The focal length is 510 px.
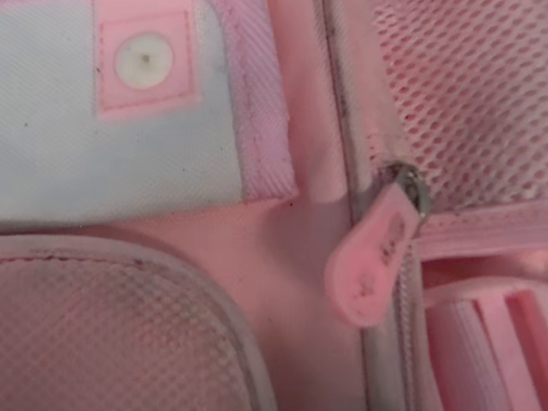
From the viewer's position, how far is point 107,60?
0.107m

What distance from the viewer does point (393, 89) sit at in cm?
11.9

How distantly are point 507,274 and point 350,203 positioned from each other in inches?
1.21

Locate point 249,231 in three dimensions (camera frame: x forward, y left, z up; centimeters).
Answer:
(10.7, 0.6, -0.5)

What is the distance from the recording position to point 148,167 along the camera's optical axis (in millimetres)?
104

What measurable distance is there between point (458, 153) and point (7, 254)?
3.63 inches

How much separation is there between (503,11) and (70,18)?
0.094 meters

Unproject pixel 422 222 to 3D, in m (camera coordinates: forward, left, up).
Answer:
(0.107, -0.028, -0.003)

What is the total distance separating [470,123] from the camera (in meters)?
0.113

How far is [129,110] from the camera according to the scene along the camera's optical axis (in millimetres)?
106

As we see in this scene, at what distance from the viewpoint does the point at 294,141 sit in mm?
112

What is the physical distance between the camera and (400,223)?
10.2 cm

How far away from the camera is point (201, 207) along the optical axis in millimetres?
104

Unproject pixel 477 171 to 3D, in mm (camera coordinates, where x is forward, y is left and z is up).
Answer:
(111, -39, 7)

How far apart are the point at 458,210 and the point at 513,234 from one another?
10mm

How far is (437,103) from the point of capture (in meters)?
0.117

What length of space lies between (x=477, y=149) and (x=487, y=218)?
0.045 feet
